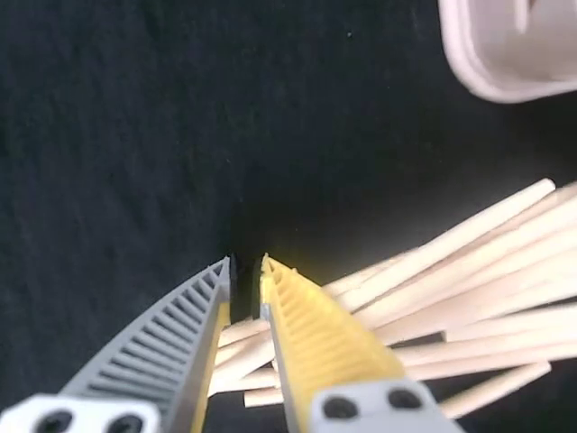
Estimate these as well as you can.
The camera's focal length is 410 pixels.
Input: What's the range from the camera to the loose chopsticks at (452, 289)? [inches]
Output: The camera is 5.3 inches from the loose chopsticks at (452, 289).
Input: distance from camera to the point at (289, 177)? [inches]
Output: Roughly 5.3 inches.
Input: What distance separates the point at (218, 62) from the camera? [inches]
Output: It's 4.9 inches away.
